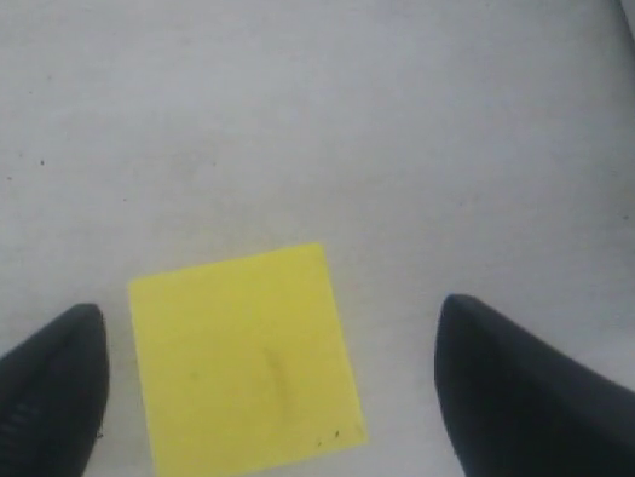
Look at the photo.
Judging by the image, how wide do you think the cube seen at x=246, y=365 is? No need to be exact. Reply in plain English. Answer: 2 in, roughly.
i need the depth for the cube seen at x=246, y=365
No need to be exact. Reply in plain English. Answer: Roughly 7 in from the viewpoint.
